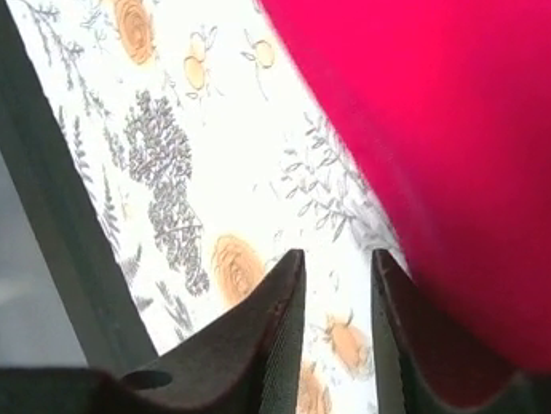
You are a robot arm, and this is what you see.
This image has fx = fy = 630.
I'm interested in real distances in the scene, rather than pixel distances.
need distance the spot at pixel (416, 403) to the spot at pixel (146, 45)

0.191 metres

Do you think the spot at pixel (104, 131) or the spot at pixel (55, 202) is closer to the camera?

the spot at pixel (104, 131)

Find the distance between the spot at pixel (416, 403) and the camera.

0.081 metres

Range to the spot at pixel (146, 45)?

0.239 metres

